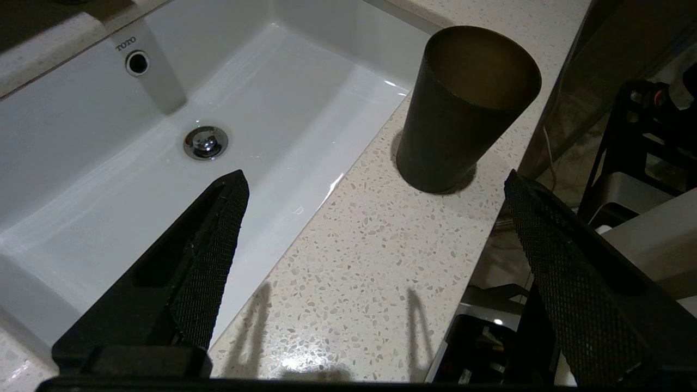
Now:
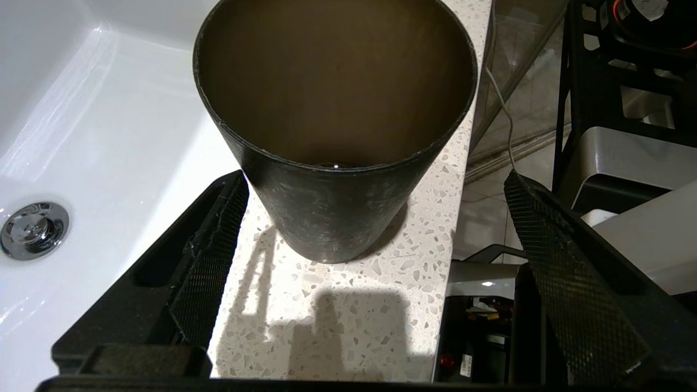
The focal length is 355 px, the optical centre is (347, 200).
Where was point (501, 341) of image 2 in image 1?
[501, 369]
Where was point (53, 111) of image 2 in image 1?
[233, 70]
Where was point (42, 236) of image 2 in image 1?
[207, 148]
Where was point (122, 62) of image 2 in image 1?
[284, 49]
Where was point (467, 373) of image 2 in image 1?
[464, 383]
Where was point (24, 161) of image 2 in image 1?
[207, 97]
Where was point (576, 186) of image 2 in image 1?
[595, 209]
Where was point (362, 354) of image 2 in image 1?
[443, 234]
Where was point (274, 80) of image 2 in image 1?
[447, 68]
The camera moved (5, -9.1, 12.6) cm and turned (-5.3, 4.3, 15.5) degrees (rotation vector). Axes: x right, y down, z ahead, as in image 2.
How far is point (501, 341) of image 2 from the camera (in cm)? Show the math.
Match in image 1: (501, 369)
Lens distortion: small
Without the rotation = (501, 369) rotated by (5.3, -4.3, -15.5) degrees = (499, 286)
Disparity in y = 286 - 341 = -55 px
Pixels from centre = 286 - 200 = 86 px
Depth = (focal length × move down - pixels from centre × move ahead) / disparity = (355 × (-9.1) - 86 × 12.6) / (-55) = (-3230.5 - 1083.6) / (-55) = -4314.1 / (-55) = 78.4 cm
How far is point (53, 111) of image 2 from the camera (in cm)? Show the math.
Match in image 1: (233, 70)
Lens distortion: small
Without the rotation = (233, 70) rotated by (5.3, -4.3, -15.5) degrees = (161, 69)
Disparity in x = 161 - 53 = 108 px
Pixels from centre = 161 - 347 = -186 px
Depth = (focal length × move right - pixels from centre × move ahead) / disparity = (355 × 5 - (-186) × 12.6) / 108 = (1775 - (-2343.6)) / 108 = 4118.6 / 108 = 38.1 cm
